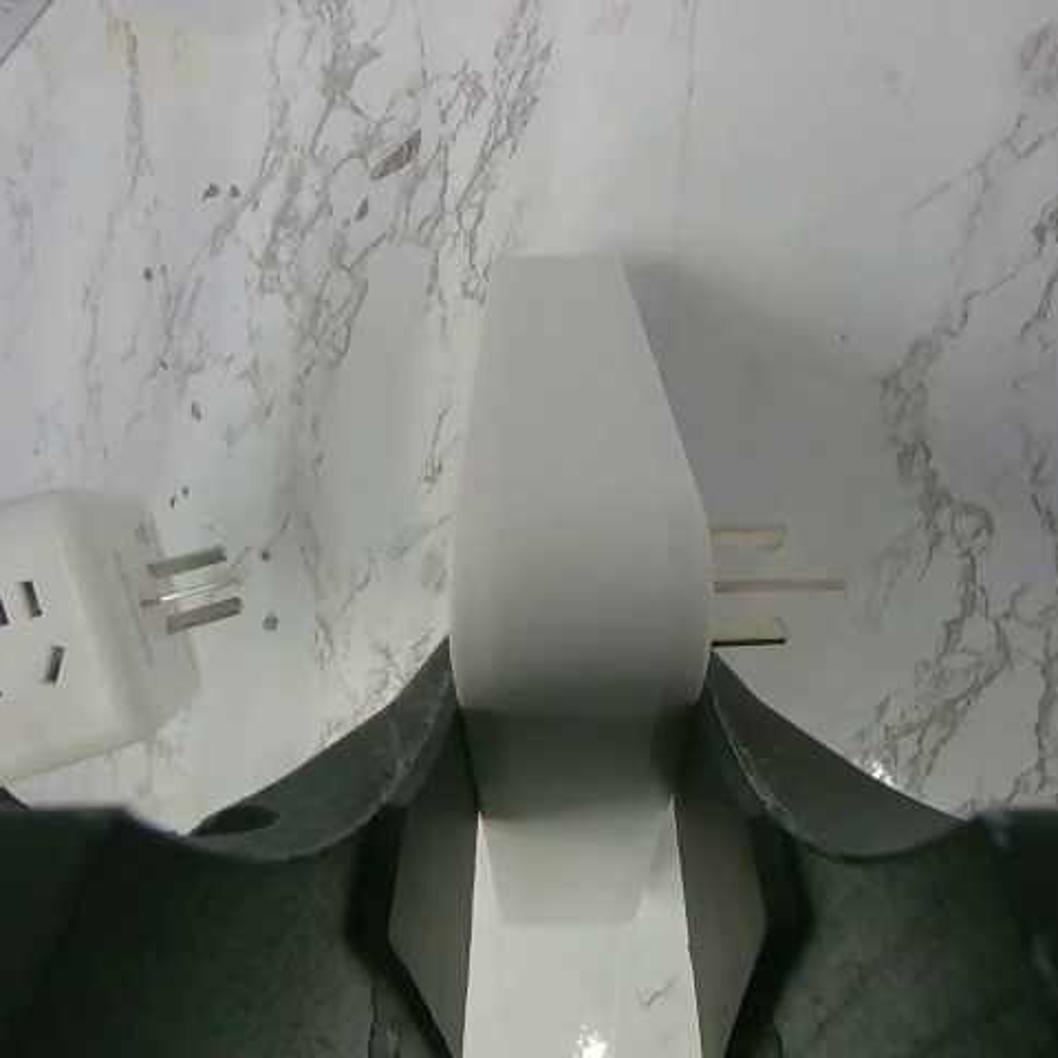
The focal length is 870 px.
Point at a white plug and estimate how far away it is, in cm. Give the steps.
Pixel: (40, 622)
Edge pixels: (19, 502), (83, 756)
Apparent span = sqrt((83 - 19)^2 + (756 - 502)^2) = 262 px
Physical span ≈ 5.6 cm
Depth = focal length * physical span / apparent span = 870 * 5.6 / 262 = 18.6 cm
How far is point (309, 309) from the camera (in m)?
0.306
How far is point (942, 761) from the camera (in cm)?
16.3
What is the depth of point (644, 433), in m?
0.124
